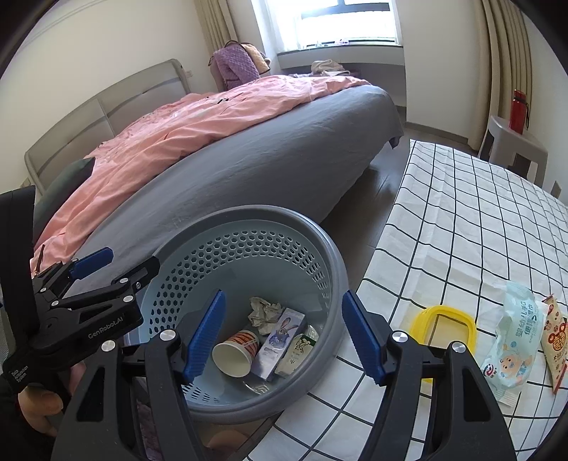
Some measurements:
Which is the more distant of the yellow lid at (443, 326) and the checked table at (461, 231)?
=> checked table
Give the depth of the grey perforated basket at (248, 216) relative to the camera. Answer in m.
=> 0.295
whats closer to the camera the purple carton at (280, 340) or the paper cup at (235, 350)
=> paper cup
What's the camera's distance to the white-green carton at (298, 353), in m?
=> 0.349
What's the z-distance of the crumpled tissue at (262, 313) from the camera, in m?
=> 0.410
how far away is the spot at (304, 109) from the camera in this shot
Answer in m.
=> 0.552
